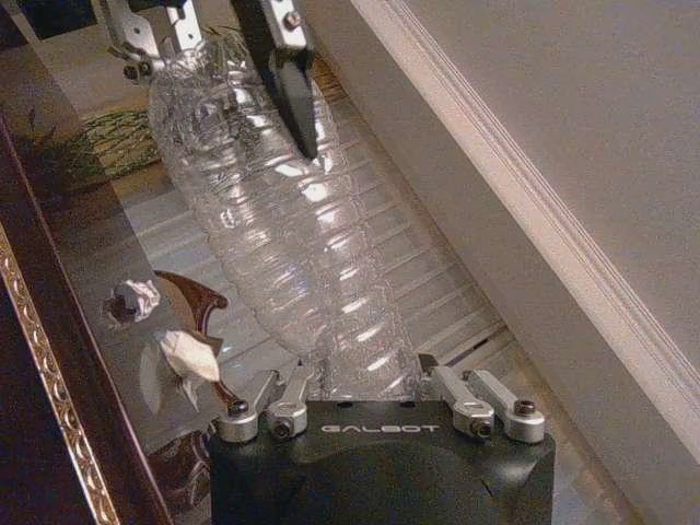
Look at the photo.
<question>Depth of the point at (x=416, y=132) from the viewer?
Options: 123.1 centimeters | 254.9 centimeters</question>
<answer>254.9 centimeters</answer>
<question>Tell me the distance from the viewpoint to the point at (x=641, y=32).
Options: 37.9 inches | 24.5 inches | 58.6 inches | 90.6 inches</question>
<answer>58.6 inches</answer>
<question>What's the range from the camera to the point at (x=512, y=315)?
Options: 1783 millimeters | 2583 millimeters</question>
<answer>2583 millimeters</answer>
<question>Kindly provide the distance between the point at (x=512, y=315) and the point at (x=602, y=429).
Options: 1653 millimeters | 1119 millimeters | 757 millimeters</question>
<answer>757 millimeters</answer>
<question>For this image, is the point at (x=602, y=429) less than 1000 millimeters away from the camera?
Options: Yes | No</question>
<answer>No</answer>
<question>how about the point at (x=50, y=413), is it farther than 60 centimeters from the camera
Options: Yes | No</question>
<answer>No</answer>
